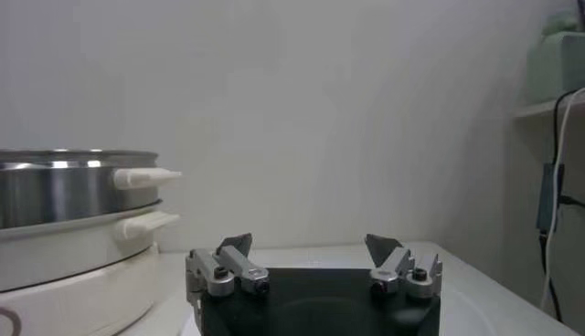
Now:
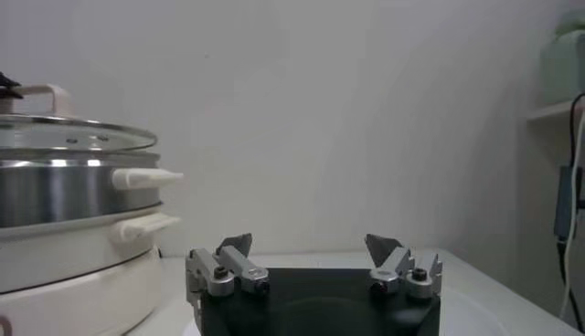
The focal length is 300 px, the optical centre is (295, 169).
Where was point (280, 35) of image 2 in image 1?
[274, 32]
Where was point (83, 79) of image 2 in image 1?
[76, 75]
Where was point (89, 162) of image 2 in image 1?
[89, 163]
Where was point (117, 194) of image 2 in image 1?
[118, 193]
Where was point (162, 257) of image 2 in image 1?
[161, 252]
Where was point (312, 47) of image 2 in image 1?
[306, 44]
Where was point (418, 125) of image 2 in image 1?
[409, 122]
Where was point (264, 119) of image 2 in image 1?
[259, 116]
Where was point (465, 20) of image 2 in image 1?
[456, 19]
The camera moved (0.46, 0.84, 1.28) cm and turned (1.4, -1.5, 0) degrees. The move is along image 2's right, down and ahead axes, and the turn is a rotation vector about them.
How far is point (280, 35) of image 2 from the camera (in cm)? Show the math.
Same point in image 1: (274, 32)
Lens distortion: small
Without the rotation = (274, 32) rotated by (-1.4, 1.5, 0) degrees = (282, 41)
Parallax in y = 41 - 35 = 6 px, too small to triangulate
Depth: about 68.9 cm
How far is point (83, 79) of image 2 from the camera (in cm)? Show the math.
Same point in image 1: (76, 75)
Lens distortion: small
Without the rotation = (76, 75) rotated by (-1.4, 1.5, 0) degrees = (89, 85)
Parallax in x = 89 - 83 = 6 px, too small to triangulate
Depth: about 70.6 cm
